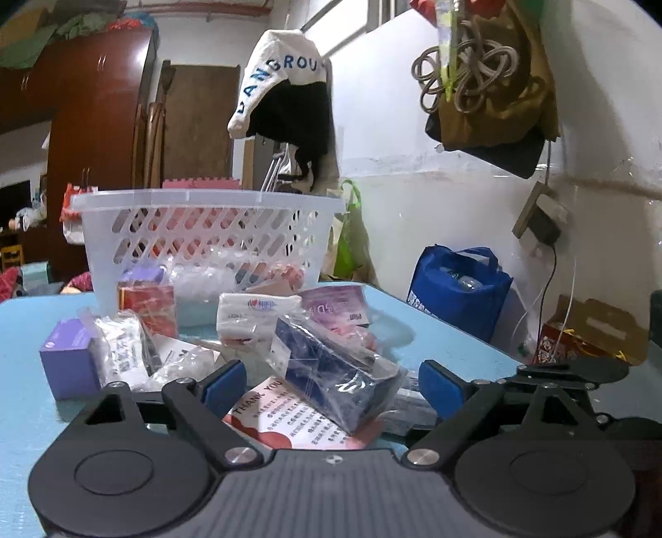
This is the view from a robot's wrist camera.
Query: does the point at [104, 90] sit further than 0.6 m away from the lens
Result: Yep
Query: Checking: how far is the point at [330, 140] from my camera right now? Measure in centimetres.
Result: It's 133.7 cm away.
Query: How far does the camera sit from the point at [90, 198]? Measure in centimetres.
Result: The depth is 18.5 cm.
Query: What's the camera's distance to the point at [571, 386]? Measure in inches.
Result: It's about 5.7 in away.
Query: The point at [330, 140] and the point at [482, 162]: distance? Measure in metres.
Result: About 0.869 m apart.
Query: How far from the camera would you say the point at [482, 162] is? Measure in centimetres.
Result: Approximately 66.6 cm.
